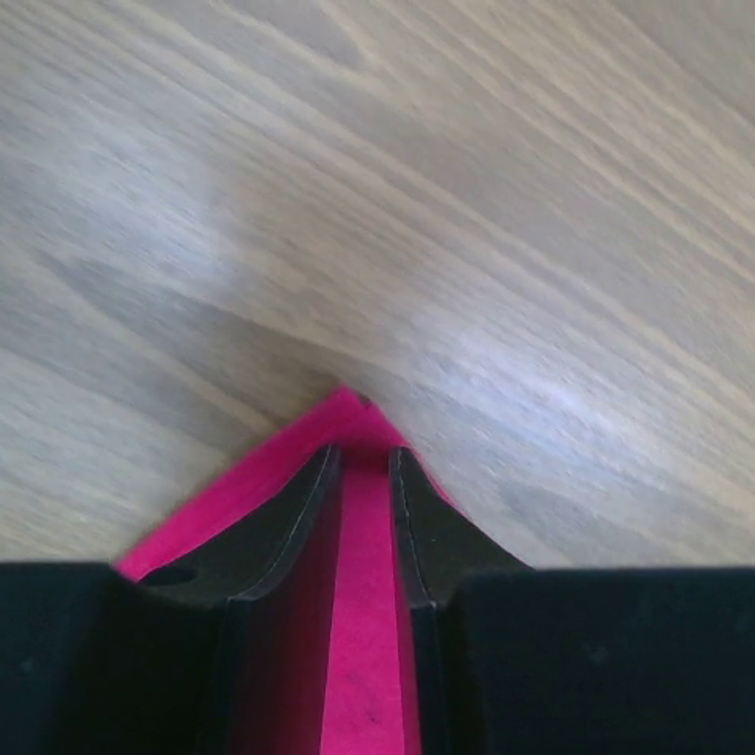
[request] How far from the tips of my gripper is the pink cloth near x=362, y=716? Tell me briefly.
[reply] 8.0 cm.
